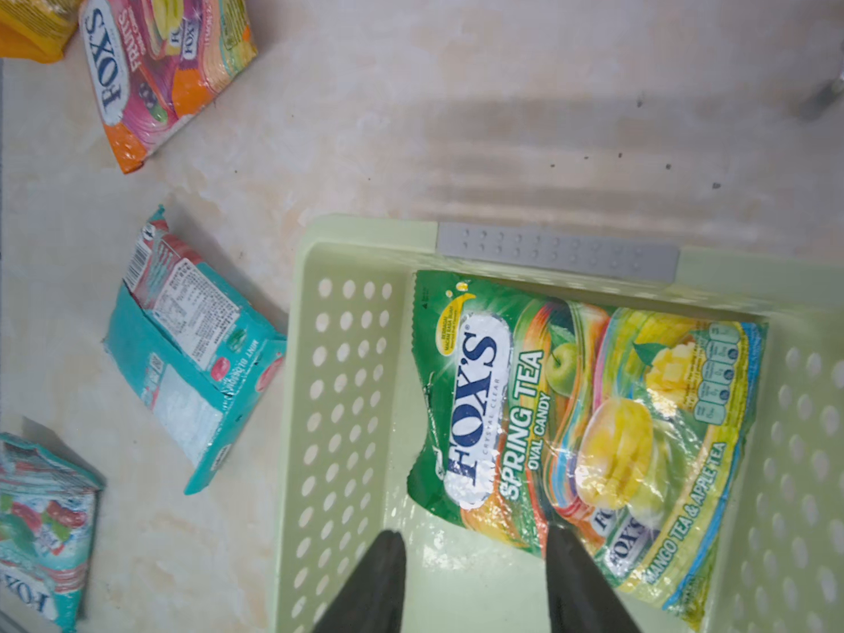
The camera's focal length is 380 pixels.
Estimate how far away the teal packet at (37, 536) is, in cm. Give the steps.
True size ≈ 15.5 cm
Endpoints: (25, 605), (52, 454)
Apparent size = sqrt((52 - 25)^2 + (605 - 454)^2) = 153 px
Depth = focal length * true size / apparent size = 380 * 15.5 / 153 = 38.5 cm
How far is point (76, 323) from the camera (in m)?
0.371
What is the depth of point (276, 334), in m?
0.264
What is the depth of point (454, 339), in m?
0.201
